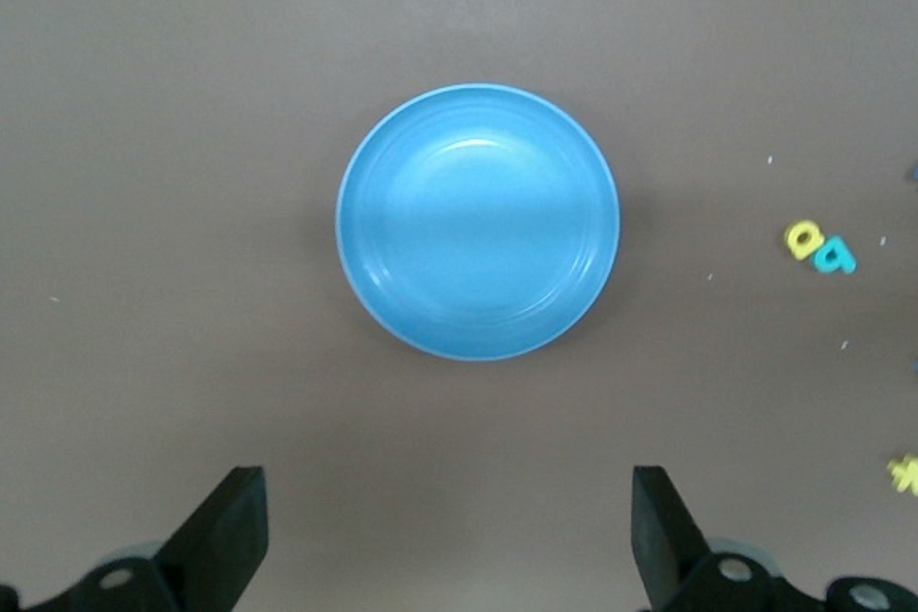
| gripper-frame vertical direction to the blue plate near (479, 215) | Up. |
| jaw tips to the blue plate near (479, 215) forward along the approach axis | 29.2 cm. |
